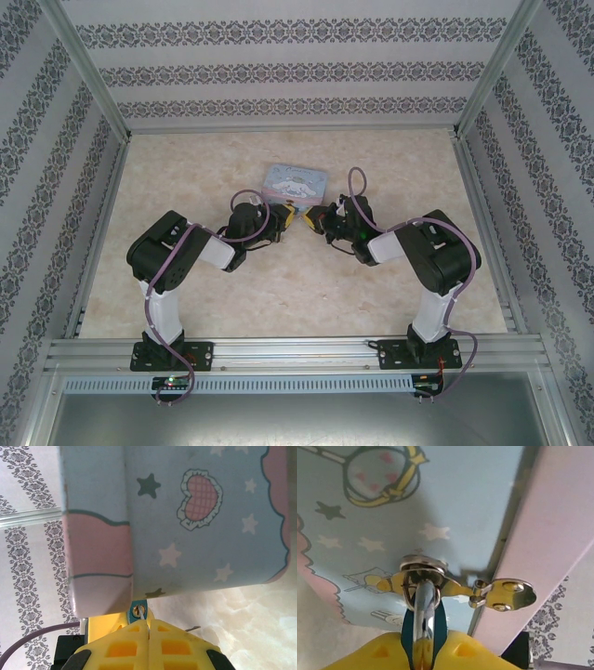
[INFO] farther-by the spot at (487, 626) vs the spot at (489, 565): 3.6 centimeters.
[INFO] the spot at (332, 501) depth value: 6.5 centimeters.
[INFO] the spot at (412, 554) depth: 7.9 centimeters.
